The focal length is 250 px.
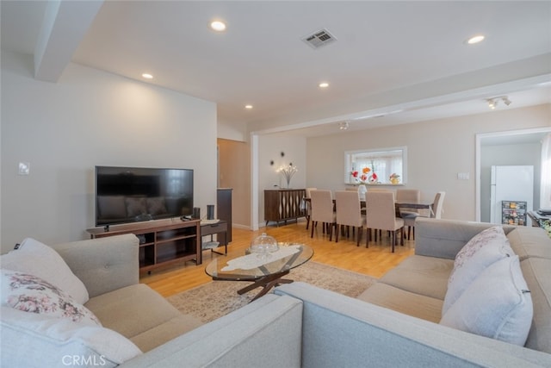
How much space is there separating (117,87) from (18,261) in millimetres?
2589

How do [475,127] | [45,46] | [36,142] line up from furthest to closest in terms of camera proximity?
[475,127] → [36,142] → [45,46]

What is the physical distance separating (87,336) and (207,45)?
247 cm

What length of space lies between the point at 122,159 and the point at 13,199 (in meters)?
1.05

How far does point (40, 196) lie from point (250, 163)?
3.45m

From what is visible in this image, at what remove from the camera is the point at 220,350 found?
0.62 meters

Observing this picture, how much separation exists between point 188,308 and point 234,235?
2923 mm

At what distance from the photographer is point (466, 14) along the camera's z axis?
6.34 feet

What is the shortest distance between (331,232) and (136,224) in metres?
3.16

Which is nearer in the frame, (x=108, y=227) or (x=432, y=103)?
(x=108, y=227)

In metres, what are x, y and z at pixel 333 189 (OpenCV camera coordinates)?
(1.62, 0.14, 6.86)

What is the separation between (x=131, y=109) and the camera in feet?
10.4

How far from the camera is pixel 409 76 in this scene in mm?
3082

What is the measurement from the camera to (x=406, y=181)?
561cm

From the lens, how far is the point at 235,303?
223 cm

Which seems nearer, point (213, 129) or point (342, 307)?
point (342, 307)

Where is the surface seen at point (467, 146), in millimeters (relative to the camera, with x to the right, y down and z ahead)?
(3757, -743, 4832)

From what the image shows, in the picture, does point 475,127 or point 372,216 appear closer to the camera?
point 372,216

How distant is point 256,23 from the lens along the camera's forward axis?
204 centimetres

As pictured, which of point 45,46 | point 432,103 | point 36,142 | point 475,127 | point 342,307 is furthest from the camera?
point 475,127

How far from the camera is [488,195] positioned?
19.3ft

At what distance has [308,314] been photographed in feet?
2.96

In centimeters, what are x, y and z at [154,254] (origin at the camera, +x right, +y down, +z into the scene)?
(-143, 83, 291)
